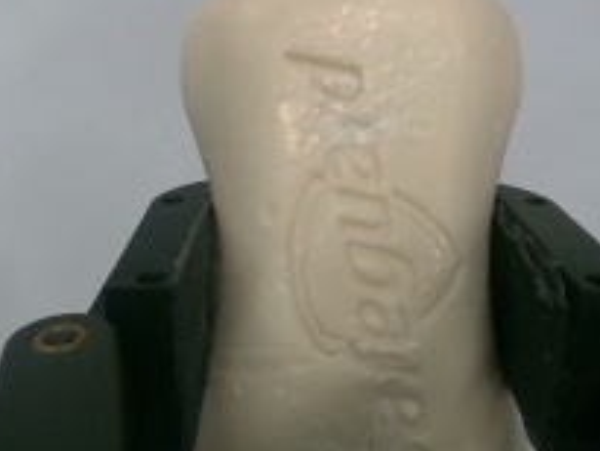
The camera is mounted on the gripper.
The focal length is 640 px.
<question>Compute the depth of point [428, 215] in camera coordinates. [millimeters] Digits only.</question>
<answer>91</answer>
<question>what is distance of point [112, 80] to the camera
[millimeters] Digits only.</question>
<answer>203</answer>
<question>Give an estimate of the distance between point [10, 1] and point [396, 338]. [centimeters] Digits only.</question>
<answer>18.3</answer>
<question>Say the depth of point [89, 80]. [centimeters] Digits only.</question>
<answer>20.3</answer>
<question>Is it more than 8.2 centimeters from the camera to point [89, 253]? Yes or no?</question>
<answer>yes</answer>
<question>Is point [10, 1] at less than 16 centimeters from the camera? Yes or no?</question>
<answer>no</answer>
